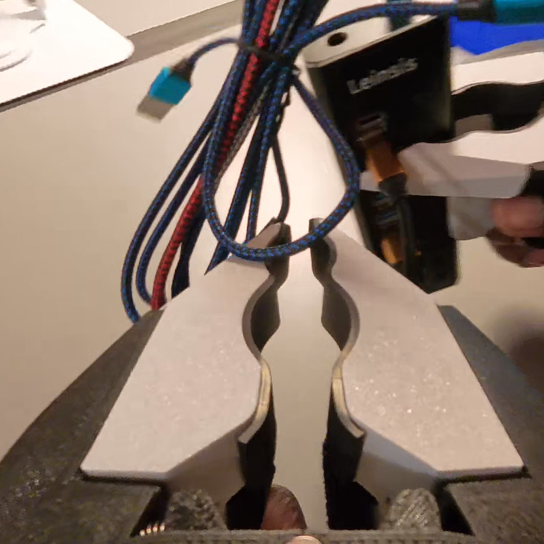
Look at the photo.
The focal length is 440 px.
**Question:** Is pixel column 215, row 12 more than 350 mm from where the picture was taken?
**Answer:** yes

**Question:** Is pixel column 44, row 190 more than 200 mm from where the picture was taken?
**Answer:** yes

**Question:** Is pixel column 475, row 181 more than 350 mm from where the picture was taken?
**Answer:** no

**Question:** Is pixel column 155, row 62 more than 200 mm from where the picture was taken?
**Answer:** yes

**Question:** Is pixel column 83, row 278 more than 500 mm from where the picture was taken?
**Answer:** no

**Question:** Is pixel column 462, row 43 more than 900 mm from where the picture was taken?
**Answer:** no

